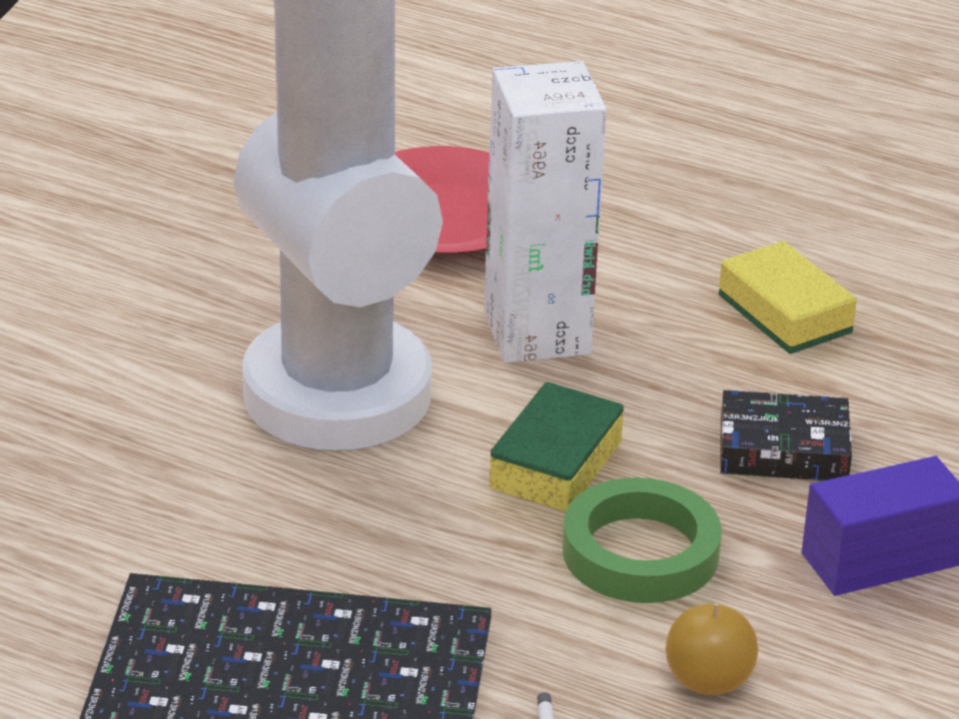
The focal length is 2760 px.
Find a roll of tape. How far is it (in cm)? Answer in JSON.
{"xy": [636, 572], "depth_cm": 186.7}
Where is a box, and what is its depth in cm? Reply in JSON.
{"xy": [784, 435], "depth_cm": 199.7}
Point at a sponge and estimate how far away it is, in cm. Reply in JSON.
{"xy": [787, 297], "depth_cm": 213.3}
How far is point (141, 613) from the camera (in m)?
1.840
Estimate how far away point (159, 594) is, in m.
1.856
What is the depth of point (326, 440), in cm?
199.9
